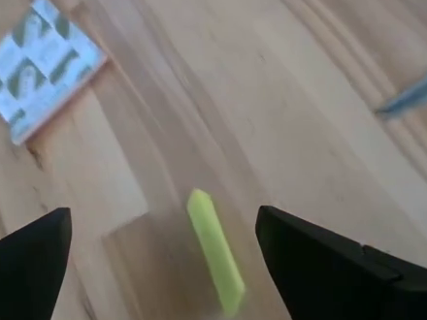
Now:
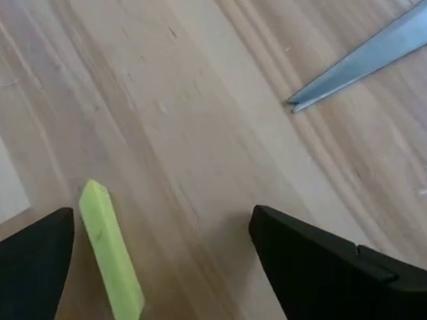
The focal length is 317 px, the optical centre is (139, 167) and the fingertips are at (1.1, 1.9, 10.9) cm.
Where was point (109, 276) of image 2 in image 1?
[215, 266]
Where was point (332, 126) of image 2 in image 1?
out of view
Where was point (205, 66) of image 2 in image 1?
[292, 82]
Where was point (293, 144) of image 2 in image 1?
[387, 150]
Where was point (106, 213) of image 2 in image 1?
[209, 216]
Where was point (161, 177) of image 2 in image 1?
[256, 185]
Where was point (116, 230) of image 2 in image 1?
[218, 229]
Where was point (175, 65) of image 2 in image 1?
[264, 84]
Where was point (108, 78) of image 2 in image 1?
[205, 100]
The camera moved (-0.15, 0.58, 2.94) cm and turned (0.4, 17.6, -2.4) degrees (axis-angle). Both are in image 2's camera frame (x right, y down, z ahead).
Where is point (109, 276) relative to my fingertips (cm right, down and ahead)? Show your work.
Match in image 1: (215, 266)
Lens distortion: small
With the camera's turn undone = (215, 266) rotated by (-0.4, -17.6, 2.4) degrees = (112, 267)
Parallax in y = 267 - 276 = -9 px, too small to triangulate
Depth ≈ 10.6 cm
Right of the camera = (x - centre x) · depth / focal length = (109 - 139) · 10.6 / 317 = -1.0 cm
Down from the camera = (y - centre y) · depth / focal length = (276 - 167) · 10.6 / 317 = 3.6 cm
Offset = (right, down, depth) - fingertips = (-1.0, 3.6, 10.6) - (1.1, 1.9, 10.9) = (-2.1, 1.7, -0.3) cm
Between the fingers? maybe
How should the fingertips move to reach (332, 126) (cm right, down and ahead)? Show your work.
Match in image 1: out of view, so can't triangulate
Depth ≈ 11.6 cm
Right of the camera = (x - centre x) · depth / focal length = (332 - 139) · 11.6 / 317 = 7.1 cm
Down from the camera = (y - centre y) · depth / focal length = (126 - 167) · 11.6 / 317 = -1.5 cm
Offset = (right, down, depth) - fingertips = (7.1, -1.5, 11.6) - (1.1, 1.9, 10.9) = (6.0, -3.4, 0.7) cm
Between the fingers? no
